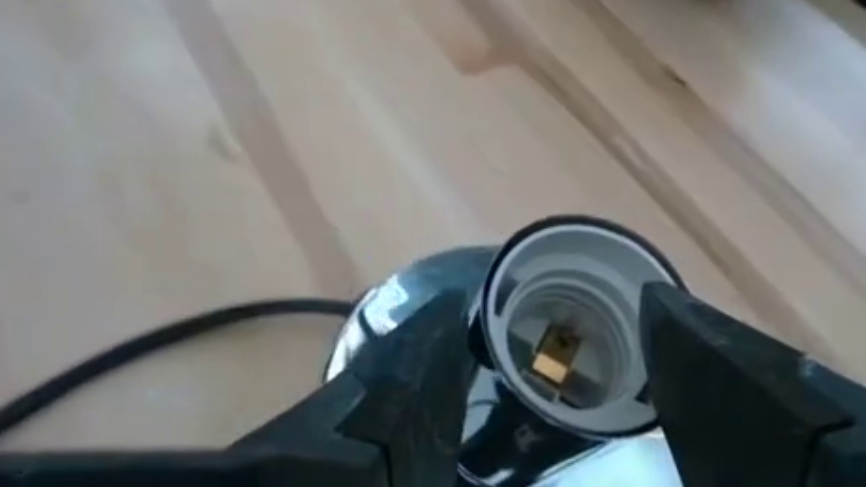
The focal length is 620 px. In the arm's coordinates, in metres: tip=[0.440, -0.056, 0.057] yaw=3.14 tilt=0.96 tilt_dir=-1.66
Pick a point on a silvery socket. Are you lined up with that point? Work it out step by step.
Silvery socket: at (559, 334)
Going straight down, the gripper lands at: (553, 339)
Offset right in the picture ~ 0.002 m
Offset up in the picture ~ 0.002 m
Picture right, in the arm's axes = (cos(yaw), sin(yaw)) = (cos(3.14), sin(3.14)) = (-1.000, 0.002)
Picture up, in the arm's axes = (-sin(yaw), cos(yaw)) = (-0.002, -1.000)
Move = offset right * picture right + offset up * picture up = 0.002 * (-1.000, 0.002) + 0.002 * (-0.002, -1.000) = (-0.002, -0.002) m
Target = tip + move = (0.440, -0.056) + (-0.002, -0.002) = (0.438, -0.058) m
Length of the move = sqrt((-0.002)**2 + (-0.002)**2) = 0.003 m
Lined up (within 0.02 m)? 0.003 < 0.02, so yes
